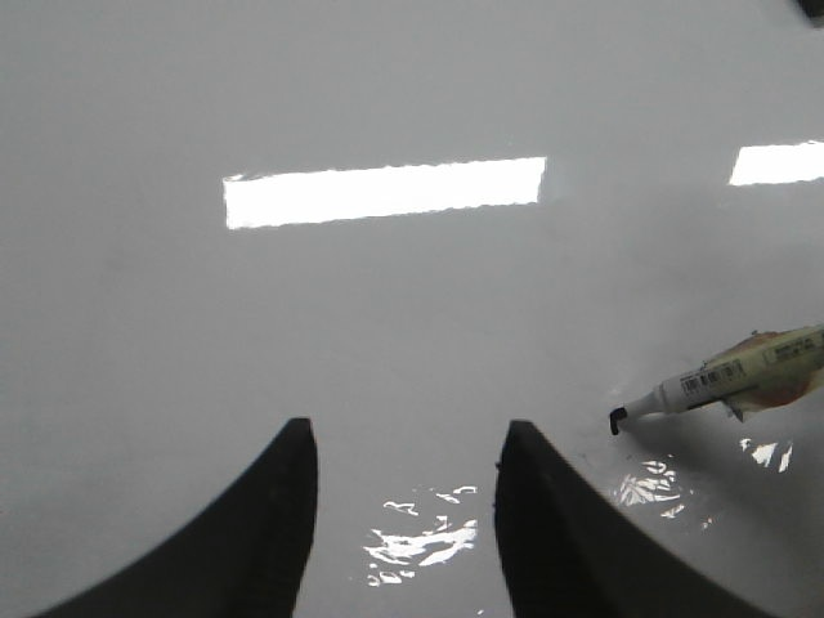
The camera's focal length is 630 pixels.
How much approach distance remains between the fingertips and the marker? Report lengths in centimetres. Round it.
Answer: Roughly 10cm
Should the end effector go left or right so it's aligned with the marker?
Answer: Right
